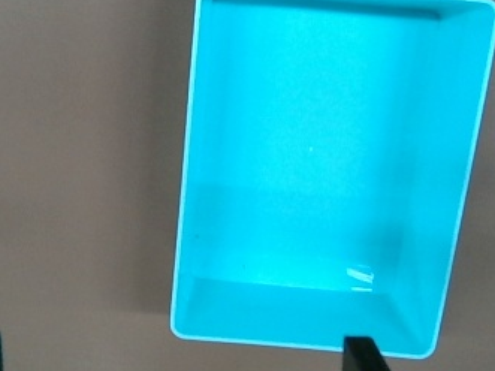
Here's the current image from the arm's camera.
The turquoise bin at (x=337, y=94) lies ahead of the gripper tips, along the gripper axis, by 38.8 cm.
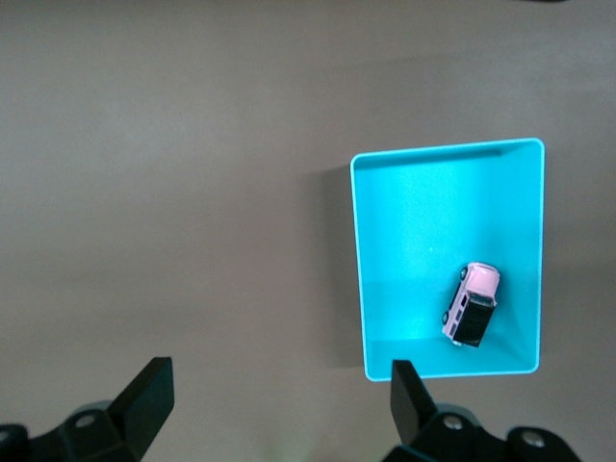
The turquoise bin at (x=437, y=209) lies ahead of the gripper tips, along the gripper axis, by 39.4 cm.
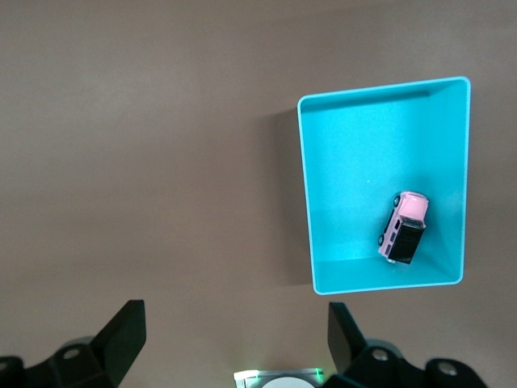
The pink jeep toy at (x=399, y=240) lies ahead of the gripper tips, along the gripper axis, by 33.5 cm.
